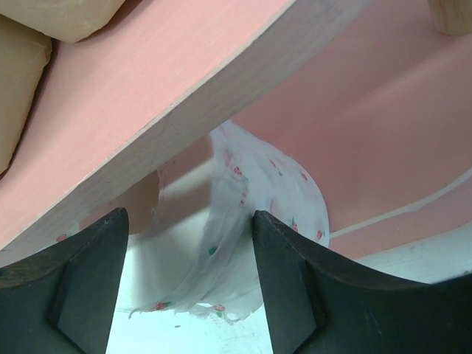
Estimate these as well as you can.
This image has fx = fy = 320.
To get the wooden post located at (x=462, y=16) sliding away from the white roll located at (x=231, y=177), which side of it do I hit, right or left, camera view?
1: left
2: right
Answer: 1
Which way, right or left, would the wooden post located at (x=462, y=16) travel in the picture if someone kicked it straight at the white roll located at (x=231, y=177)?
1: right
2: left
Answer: 2
